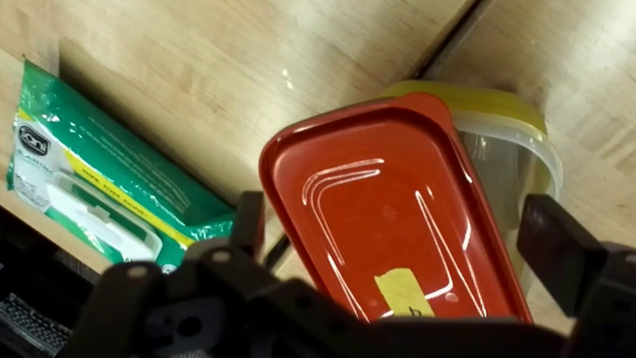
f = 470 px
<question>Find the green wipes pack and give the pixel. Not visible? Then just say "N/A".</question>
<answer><113, 177></answer>
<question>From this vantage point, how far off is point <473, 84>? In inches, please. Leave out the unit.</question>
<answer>11.0</answer>
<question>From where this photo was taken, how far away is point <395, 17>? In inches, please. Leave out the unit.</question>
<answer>10.7</answer>
